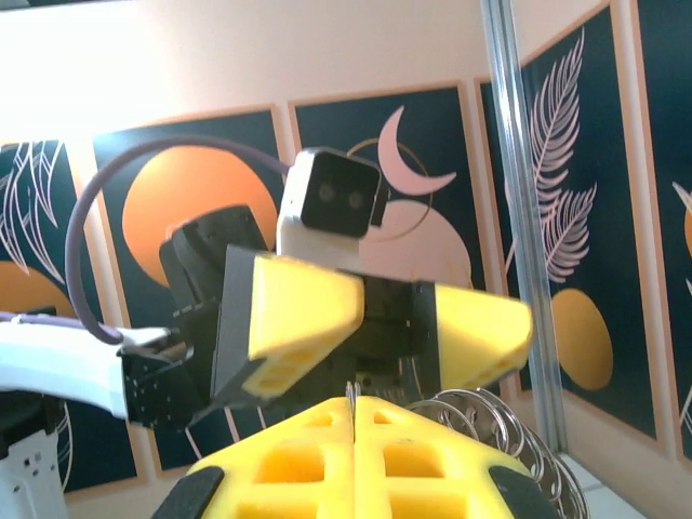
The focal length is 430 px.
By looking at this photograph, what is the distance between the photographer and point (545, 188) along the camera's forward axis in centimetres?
76.4

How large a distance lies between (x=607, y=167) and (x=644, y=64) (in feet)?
0.455

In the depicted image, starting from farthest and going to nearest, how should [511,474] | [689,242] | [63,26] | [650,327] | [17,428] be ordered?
1. [63,26]
2. [650,327]
3. [689,242]
4. [17,428]
5. [511,474]

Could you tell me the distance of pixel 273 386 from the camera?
153 mm

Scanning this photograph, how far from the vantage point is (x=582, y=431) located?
779 millimetres

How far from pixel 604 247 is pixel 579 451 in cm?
41.4

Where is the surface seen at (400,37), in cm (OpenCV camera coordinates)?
(10.0, -41.1, 77.1)

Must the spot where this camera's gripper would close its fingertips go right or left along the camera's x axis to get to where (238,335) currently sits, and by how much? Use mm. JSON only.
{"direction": "left", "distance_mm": 37}

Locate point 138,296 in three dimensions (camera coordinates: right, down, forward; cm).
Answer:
(-36.0, 5.7, 74.0)

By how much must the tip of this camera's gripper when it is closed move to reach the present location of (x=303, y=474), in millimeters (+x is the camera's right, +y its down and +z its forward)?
(-9, 1, -21)

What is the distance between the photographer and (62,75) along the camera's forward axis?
2.281 feet

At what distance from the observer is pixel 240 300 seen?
14.6 centimetres

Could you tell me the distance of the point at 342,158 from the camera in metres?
0.224

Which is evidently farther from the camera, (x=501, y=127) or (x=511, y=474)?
(x=501, y=127)

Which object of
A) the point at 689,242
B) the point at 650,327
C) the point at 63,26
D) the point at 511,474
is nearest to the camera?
the point at 511,474

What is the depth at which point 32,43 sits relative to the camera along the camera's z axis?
2.251ft

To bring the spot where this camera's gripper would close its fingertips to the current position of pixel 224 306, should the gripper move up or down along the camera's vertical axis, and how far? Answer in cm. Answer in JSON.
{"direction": "up", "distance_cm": 1.9}

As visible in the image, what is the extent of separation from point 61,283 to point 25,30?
0.412 m

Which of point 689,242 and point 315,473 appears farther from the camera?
point 689,242

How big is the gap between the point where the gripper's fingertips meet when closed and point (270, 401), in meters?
0.082

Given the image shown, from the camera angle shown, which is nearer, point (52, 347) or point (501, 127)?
point (52, 347)

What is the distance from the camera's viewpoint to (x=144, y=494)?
766 mm

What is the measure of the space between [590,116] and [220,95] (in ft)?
1.945

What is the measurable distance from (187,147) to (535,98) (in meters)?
0.612

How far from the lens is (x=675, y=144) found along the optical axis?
502 mm

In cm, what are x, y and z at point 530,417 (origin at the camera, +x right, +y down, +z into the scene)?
(37.2, 31.0, 85.4)

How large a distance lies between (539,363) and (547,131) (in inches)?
17.22
